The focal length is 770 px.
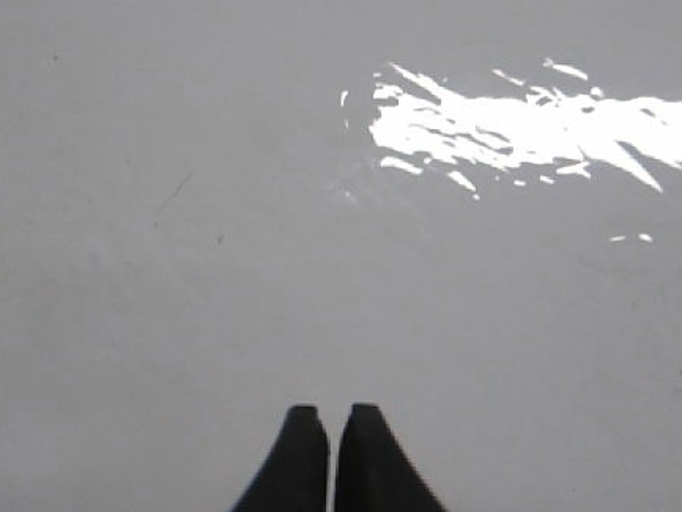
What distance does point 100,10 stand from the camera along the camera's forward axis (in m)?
0.25

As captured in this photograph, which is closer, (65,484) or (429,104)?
(65,484)

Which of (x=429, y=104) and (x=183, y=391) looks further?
(x=429, y=104)

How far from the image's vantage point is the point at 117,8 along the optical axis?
25.4cm

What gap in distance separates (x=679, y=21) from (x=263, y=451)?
0.628 feet

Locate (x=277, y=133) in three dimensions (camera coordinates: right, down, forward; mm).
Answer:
(-20, -39, 243)

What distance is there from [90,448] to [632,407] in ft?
0.51

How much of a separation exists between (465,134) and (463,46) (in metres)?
0.03

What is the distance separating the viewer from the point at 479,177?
0.24 m

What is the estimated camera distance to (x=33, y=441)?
21.8 cm

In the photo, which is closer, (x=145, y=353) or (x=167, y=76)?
(x=145, y=353)

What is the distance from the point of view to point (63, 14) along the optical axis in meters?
0.25

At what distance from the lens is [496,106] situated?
0.25m

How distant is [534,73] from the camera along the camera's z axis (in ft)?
0.82

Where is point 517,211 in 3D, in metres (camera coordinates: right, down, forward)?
(0.054, -0.014, 0.239)

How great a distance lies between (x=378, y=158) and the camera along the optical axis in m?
0.24

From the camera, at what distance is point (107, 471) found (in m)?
0.22

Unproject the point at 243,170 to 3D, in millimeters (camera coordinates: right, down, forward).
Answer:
(-30, -26, 239)

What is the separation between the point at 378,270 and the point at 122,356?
0.259 feet

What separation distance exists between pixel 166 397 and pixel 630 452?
133 mm

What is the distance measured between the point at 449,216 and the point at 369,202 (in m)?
0.03
